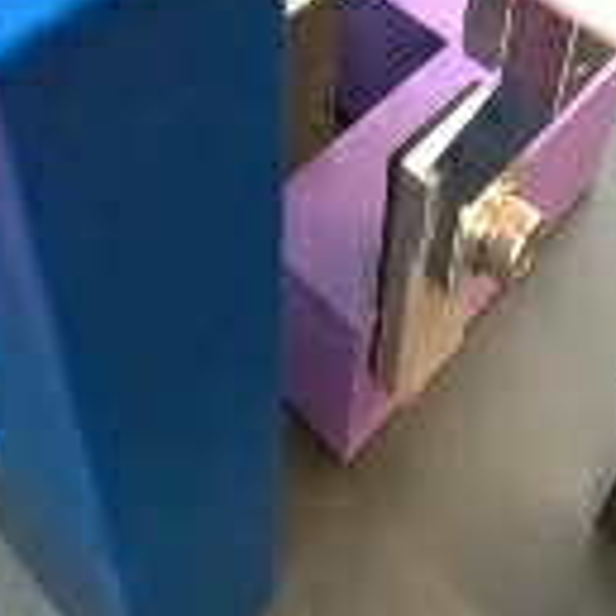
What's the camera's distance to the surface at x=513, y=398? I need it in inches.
6.5
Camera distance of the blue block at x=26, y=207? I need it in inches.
2.2
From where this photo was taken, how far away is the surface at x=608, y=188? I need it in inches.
8.0
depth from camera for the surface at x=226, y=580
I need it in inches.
4.6
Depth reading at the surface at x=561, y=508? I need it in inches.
6.0
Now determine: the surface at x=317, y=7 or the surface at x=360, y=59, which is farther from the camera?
surface at x=360, y=59
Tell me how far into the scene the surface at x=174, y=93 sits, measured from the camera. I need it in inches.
2.5
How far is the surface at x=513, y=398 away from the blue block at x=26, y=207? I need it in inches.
5.1
